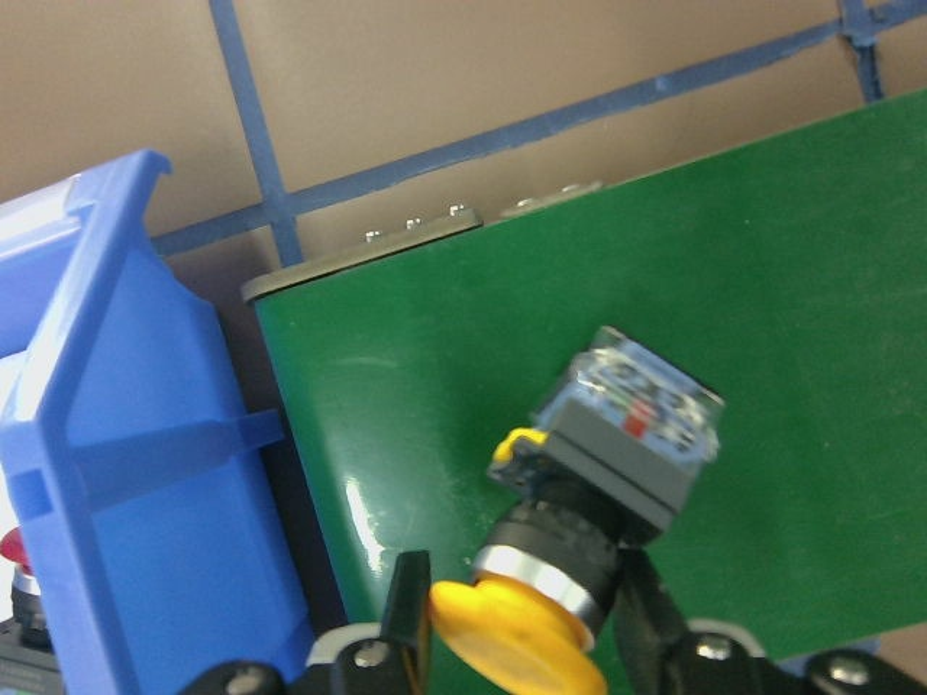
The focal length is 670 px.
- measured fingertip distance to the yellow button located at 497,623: 3.2cm
